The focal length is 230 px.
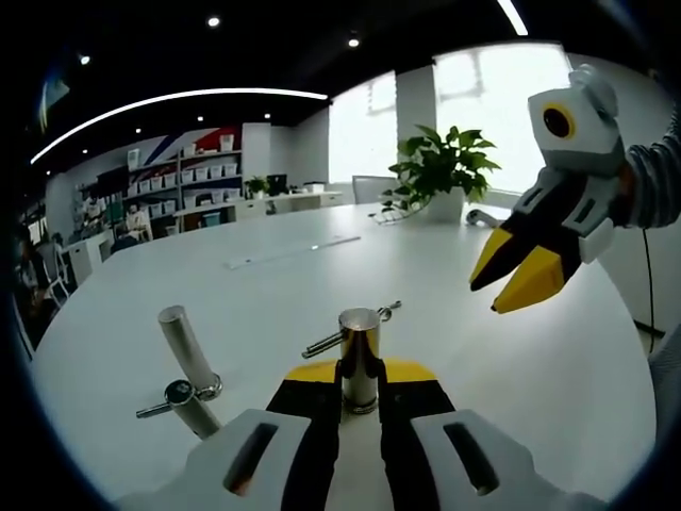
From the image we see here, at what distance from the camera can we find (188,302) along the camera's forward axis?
0.746ft

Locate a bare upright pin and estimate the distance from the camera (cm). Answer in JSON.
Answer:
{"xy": [187, 344], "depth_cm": 10.0}

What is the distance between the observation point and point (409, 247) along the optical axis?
439 mm

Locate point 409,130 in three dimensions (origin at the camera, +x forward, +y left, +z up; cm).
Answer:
(259.9, -71.8, 174.1)

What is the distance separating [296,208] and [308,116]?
9.119ft

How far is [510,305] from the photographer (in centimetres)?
10.5

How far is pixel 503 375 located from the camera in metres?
0.126

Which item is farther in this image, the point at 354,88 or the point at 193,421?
the point at 354,88

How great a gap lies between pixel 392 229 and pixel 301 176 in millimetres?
5313

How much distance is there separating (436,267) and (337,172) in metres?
4.298

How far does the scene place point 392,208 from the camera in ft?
2.175

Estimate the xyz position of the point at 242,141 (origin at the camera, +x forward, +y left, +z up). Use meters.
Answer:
(4.374, 2.726, 2.875)

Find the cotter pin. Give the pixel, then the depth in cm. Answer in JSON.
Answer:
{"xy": [332, 342], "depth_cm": 9.6}

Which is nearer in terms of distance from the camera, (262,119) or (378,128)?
(378,128)

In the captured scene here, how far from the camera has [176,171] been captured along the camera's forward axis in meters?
3.483

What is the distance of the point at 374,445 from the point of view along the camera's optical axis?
0.091 m

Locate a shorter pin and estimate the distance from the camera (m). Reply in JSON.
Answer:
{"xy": [189, 400], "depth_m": 0.051}

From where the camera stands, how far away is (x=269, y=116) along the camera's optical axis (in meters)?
4.573

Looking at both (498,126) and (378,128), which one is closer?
(498,126)

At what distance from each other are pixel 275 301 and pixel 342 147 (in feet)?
14.291
